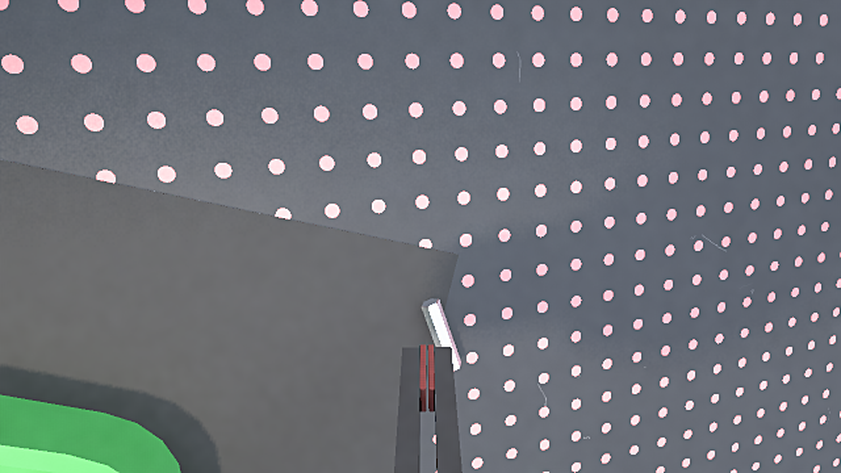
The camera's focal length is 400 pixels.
1. Tell me the gap between the fingertips and the driver bit at pixel column 440, row 327.
1. 26 mm 2. 82 mm 3. 46 mm
3
2. How much lateral travel brings the tool tip in line with point column 107, row 251?
1. right 123 mm 2. left 123 mm
2
3. How far does point column 415, row 20 lie from the point of view of this shot?
1. 834 mm 2. 492 mm 3. 290 mm 4. 171 mm
4
4. How far from the tips of my gripper is point column 76, row 317?
1. 192 mm 2. 97 mm 3. 136 mm 4. 69 mm
3
5. How far do the fingertips need to slide left or right to match up with point column 415, row 20? I need it in mm.
Left 5 mm
6. In the image, to point at point column 415, row 20, up or down for the end effector?
1. down 2. up
2
